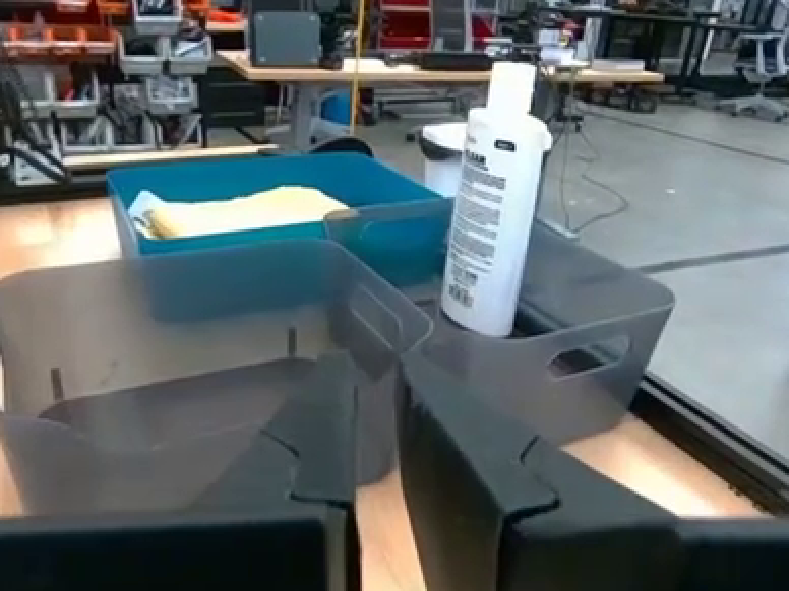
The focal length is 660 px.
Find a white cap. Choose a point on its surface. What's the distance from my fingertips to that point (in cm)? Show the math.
Where the fingertips would meet: pixel (384, 382), depth ≈ 10.9 cm
White cap: pixel (513, 78), depth ≈ 41.0 cm
Forward = object depth − fingertip depth = 41.0 − 10.9 = 30.1 cm
Right of the fingertips ≈ 11.0 cm
Down from the fingertips ≈ -13.8 cm
Total distance = √(forward² + right² + down²) = √(30.1² + 11.0² + (-13.8)²) = 34.9 cm
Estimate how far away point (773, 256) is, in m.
2.915
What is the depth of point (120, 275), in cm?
36.6
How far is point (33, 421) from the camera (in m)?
0.234
